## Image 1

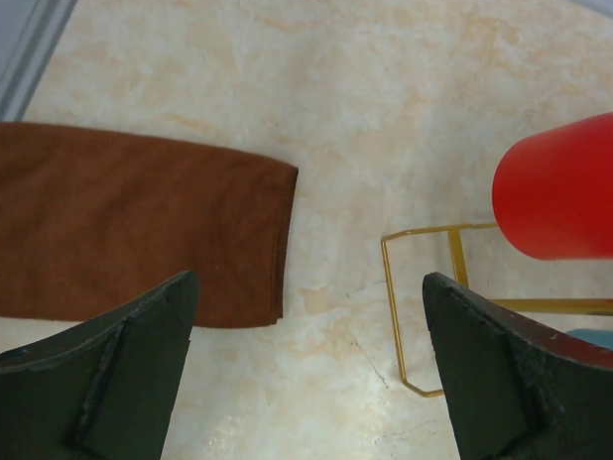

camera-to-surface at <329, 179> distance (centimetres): 41.0
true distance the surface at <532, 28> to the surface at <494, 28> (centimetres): 5.3
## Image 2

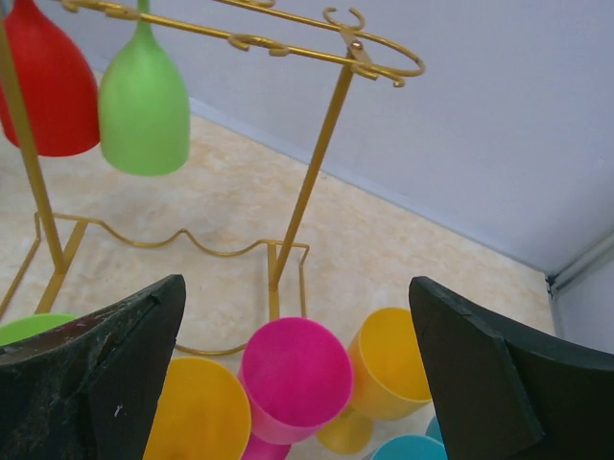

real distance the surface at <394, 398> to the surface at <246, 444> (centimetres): 11.5
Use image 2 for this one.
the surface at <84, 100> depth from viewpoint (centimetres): 32.1
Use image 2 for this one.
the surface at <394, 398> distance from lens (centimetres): 27.8
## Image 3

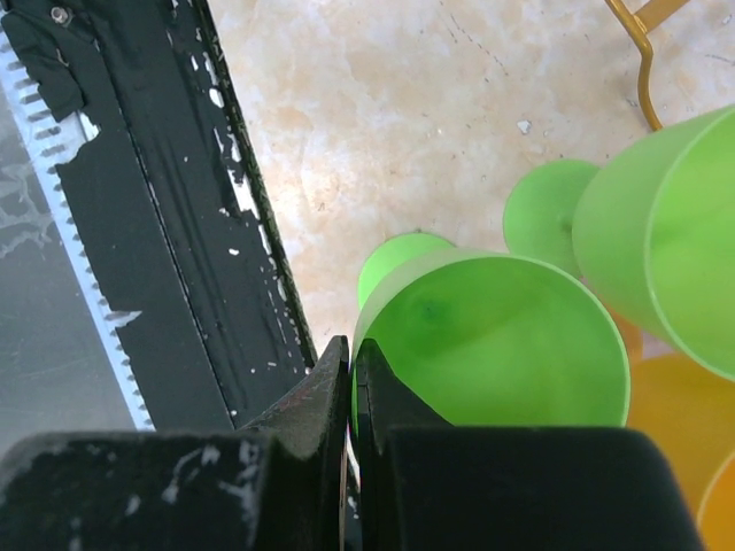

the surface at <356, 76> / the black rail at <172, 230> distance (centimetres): 14.9
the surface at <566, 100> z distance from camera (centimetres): 27.0
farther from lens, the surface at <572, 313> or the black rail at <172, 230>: black rail at <172, 230>
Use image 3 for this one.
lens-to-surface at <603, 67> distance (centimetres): 26.6
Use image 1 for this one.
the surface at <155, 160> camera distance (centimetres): 37.3
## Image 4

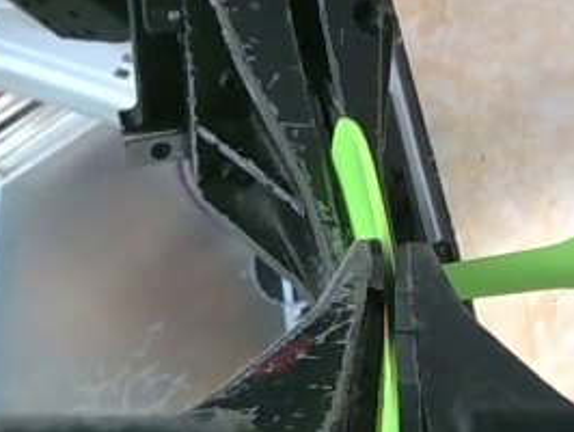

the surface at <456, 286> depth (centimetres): 17.8
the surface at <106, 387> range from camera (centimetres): 69.4
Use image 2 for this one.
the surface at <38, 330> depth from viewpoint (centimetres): 24.5
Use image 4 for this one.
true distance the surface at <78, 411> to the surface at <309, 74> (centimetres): 55.6
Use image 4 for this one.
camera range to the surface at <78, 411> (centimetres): 70.5
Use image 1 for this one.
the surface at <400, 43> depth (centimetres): 44.7
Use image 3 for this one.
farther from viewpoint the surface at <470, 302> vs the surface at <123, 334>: surface at <123, 334>
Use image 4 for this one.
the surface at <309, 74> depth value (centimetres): 20.8
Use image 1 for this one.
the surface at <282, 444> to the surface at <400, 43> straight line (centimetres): 44.9
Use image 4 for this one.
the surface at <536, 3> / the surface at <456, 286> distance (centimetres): 45.9
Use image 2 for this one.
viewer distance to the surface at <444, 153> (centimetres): 66.5
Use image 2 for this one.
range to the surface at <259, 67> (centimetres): 67.4
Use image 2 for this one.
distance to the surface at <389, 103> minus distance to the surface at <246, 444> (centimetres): 41.7
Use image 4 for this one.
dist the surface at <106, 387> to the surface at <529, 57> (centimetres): 40.8
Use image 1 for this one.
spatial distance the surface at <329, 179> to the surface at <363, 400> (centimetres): 22.6
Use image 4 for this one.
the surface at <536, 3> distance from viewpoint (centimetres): 58.1
